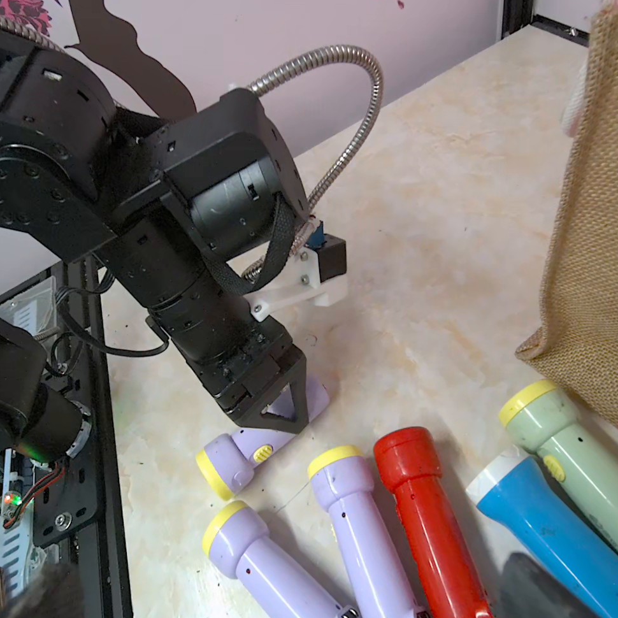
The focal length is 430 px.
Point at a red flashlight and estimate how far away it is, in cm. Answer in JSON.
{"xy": [404, 452], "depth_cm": 30.4}
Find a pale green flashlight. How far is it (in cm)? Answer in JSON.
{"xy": [541, 417], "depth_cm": 28.8}
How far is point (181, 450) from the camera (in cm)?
41.8
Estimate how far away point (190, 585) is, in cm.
34.6
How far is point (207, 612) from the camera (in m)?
0.33
